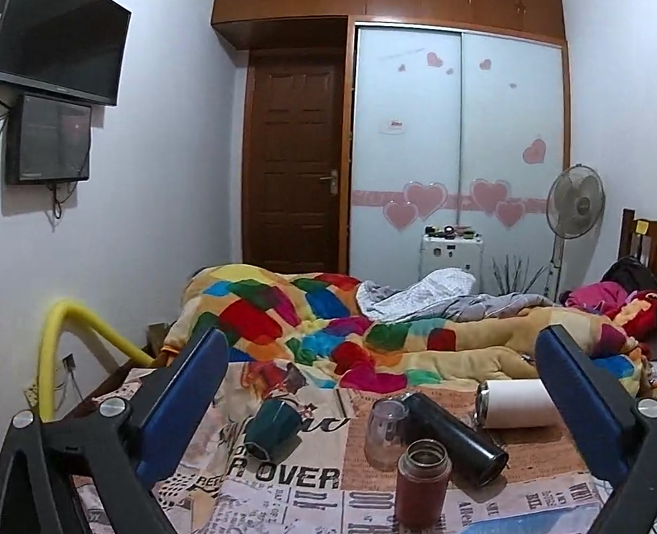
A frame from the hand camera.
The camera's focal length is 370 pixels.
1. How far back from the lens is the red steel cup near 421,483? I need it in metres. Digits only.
0.345
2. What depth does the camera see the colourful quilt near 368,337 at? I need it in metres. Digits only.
1.077
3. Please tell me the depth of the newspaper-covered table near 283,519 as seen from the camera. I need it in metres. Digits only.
0.404
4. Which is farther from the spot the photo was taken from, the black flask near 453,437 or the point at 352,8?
point at 352,8
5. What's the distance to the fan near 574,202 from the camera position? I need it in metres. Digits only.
1.682
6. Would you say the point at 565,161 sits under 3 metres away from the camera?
Yes.
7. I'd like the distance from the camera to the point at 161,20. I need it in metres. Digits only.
1.572
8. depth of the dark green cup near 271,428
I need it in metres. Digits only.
0.513
